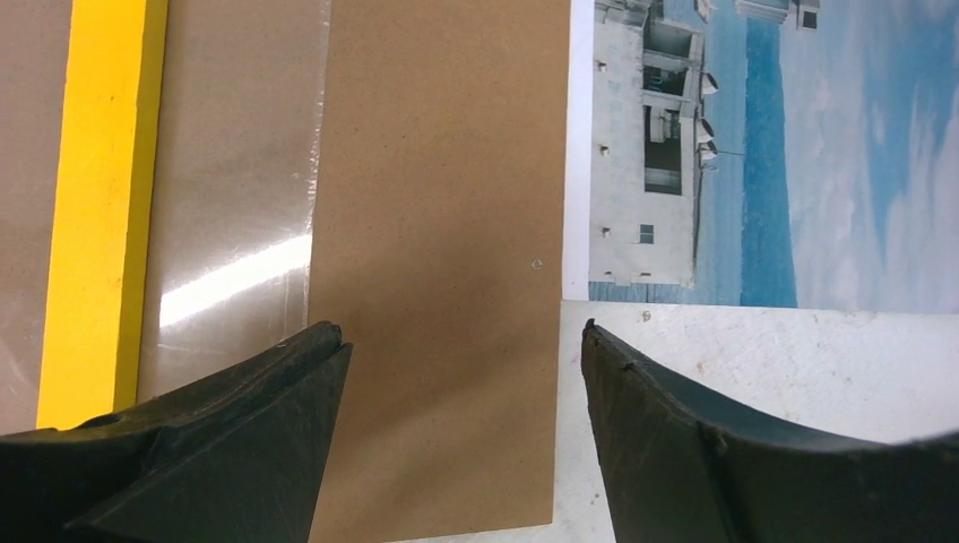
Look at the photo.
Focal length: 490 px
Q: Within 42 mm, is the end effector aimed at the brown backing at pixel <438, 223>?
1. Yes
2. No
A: 1
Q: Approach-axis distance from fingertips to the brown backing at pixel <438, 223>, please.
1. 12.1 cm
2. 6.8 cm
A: 2
